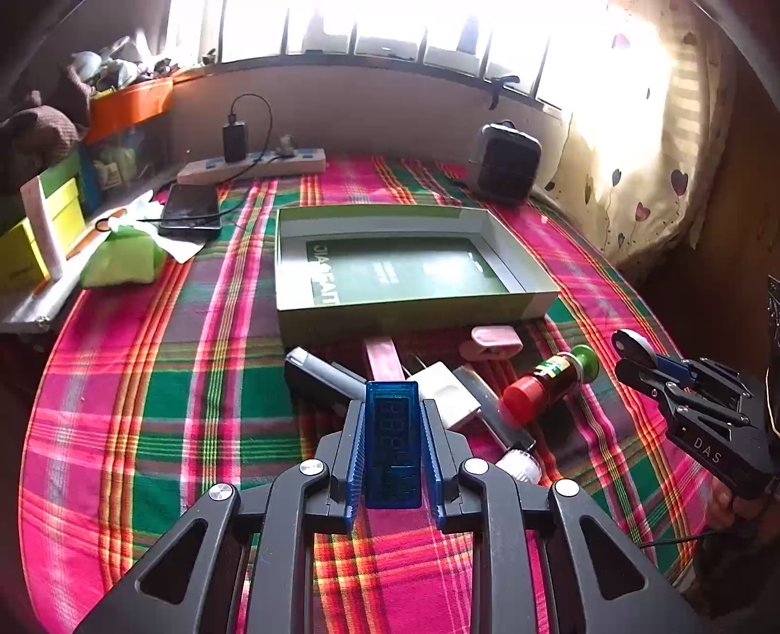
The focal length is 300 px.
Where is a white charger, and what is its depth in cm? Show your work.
Position in the image: (444, 394)
Edges: (424, 368), (467, 422)
Apparent size = sqrt((467 - 424)^2 + (422 - 368)^2) = 69 px
Actual size ≈ 4.2 cm
Depth = focal length * actual size / apparent size = 300 * 4.2 / 69 = 18.3 cm
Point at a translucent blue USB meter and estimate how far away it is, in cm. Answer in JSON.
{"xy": [392, 453], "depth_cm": 10.5}
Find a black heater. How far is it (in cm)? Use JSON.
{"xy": [510, 163], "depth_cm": 40.1}
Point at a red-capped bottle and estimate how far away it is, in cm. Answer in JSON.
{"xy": [540, 385], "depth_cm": 17.5}
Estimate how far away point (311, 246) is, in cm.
28.0
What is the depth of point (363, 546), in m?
0.125
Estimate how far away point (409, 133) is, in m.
0.531
